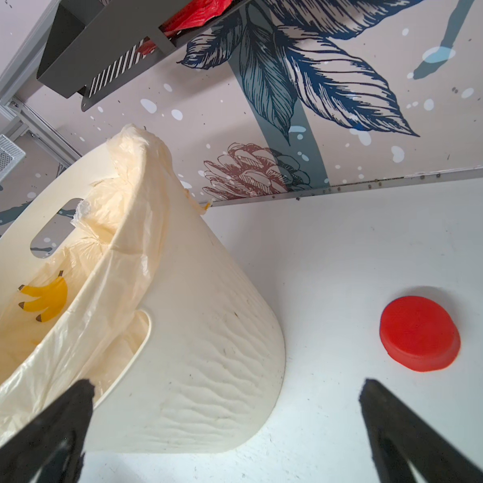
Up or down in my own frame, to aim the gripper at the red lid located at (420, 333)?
down

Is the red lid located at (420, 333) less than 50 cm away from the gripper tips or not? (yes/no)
yes

